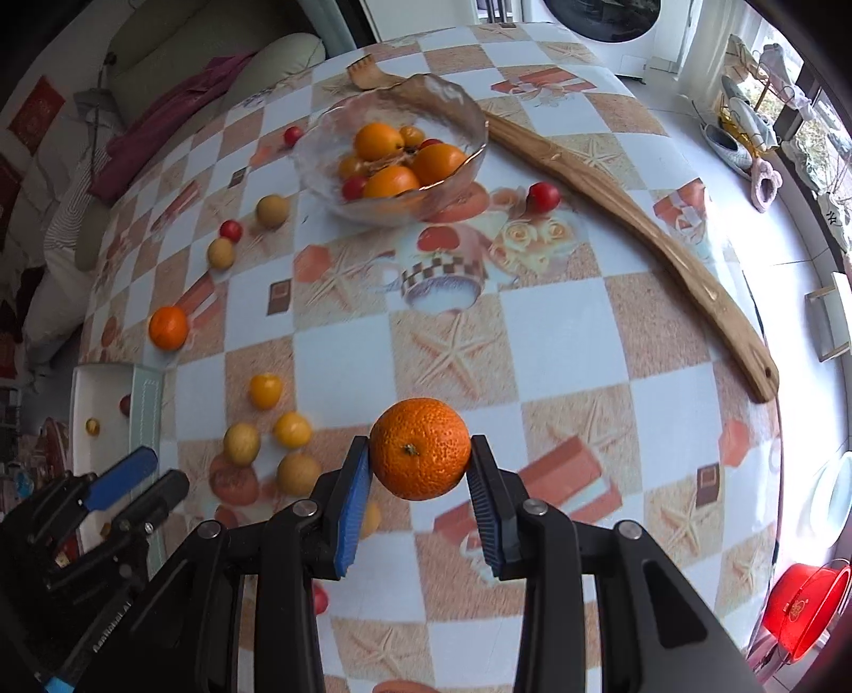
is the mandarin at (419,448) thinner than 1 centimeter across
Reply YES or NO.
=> NO
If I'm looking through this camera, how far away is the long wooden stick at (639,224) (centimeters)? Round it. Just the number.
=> 16
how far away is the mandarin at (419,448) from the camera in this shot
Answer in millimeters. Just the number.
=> 100
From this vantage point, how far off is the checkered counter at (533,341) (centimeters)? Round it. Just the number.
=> 17
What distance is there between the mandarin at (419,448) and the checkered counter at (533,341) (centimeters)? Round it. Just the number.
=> 10
